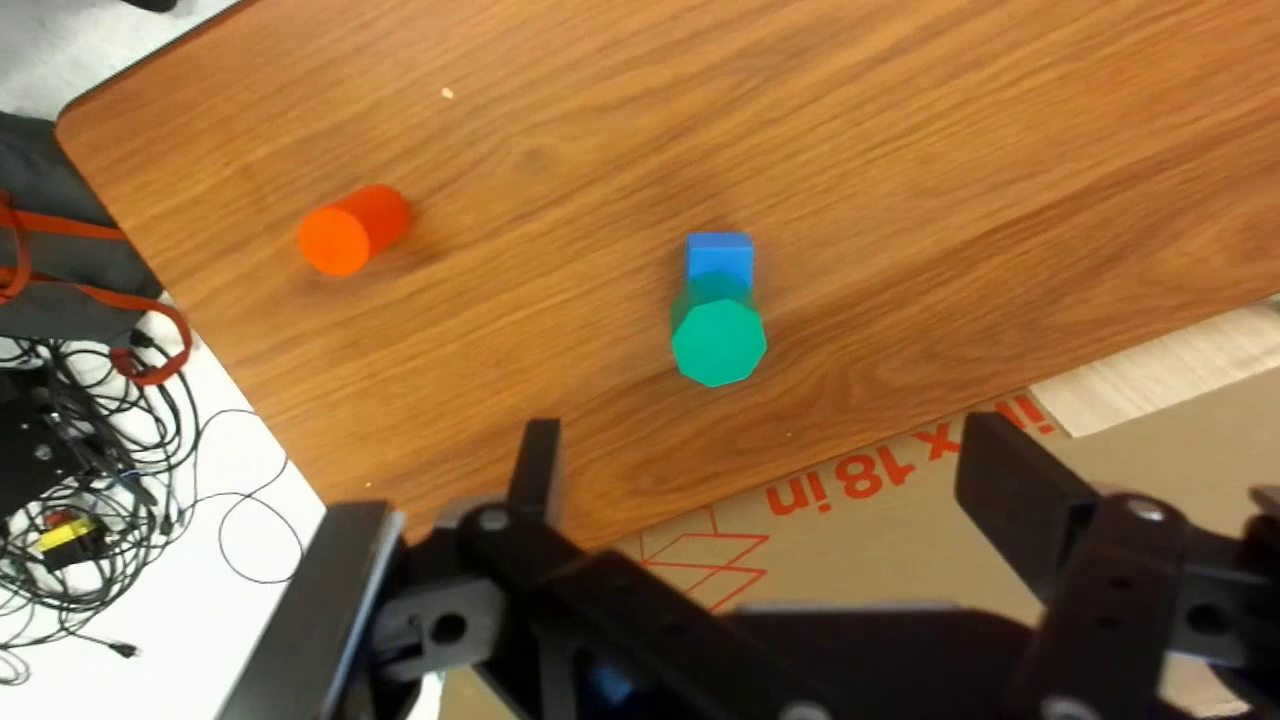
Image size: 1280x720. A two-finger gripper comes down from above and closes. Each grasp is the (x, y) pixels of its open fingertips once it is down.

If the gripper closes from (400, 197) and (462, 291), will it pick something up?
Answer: No

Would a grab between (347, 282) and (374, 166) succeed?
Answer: Yes

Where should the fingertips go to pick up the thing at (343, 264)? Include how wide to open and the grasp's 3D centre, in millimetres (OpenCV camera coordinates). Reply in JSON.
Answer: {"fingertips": [[327, 177], [392, 273]], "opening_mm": 51, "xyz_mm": [-131, -63, 346]}

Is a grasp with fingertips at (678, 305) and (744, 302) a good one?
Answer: No

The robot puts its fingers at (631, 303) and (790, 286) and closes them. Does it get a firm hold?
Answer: Yes

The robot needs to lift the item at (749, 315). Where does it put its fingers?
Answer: [[646, 307], [779, 305]]

